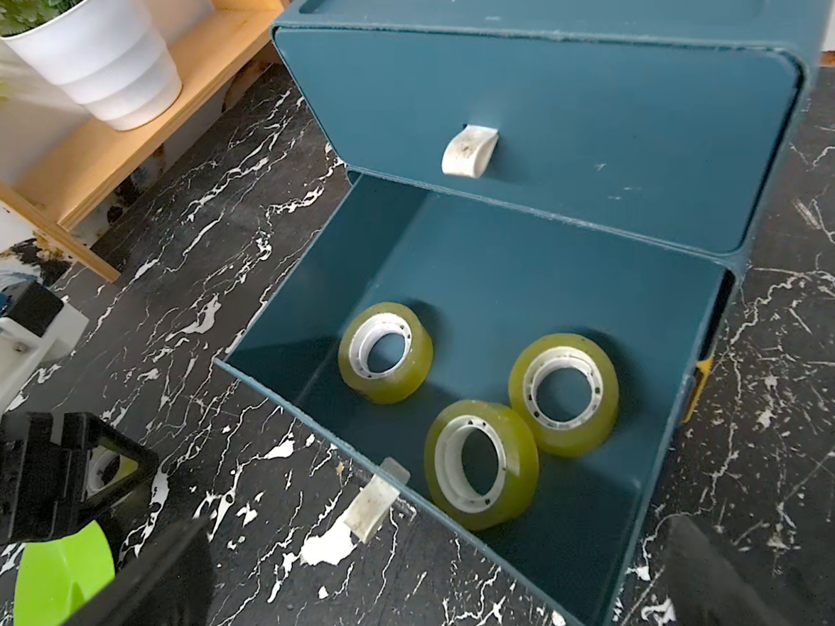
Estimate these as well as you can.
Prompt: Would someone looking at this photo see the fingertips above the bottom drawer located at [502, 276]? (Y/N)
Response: N.

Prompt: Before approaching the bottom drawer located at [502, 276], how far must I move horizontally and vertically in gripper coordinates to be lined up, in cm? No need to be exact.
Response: Right by 3 cm, down by 4 cm.

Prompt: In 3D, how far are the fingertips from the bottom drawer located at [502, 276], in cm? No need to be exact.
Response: About 18 cm.

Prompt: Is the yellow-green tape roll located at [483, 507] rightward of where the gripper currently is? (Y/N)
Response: Y.

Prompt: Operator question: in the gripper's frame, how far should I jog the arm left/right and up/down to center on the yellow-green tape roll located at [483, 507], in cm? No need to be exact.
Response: Right by 2 cm, down by 8 cm.

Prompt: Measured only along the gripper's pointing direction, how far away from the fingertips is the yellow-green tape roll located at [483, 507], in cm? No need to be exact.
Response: About 7 cm.

